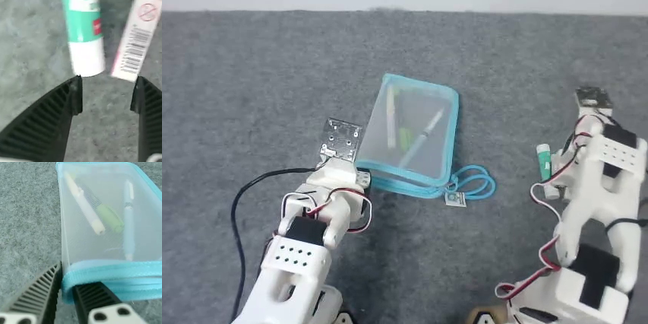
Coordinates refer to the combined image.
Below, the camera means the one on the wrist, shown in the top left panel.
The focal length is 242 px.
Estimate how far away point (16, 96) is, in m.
0.171
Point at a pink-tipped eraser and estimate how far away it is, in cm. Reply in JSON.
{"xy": [139, 33], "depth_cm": 14.7}
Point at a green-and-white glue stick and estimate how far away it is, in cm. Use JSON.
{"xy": [81, 4], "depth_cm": 13.5}
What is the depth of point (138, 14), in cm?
14.5
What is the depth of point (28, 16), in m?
0.155
